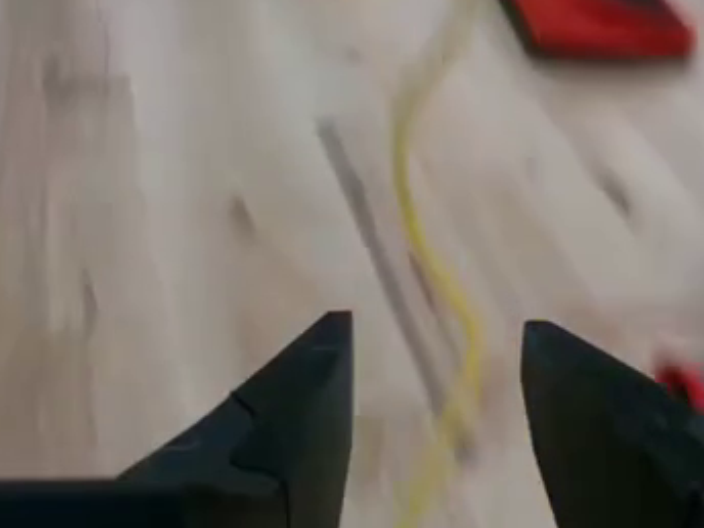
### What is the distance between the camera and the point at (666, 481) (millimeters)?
Roughly 64mm.

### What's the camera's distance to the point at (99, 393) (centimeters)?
The point at (99, 393) sits about 25.2cm away.

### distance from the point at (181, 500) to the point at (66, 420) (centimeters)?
About 23.3cm.

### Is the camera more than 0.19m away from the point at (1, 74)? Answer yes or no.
Yes

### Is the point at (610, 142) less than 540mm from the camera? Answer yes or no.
Yes

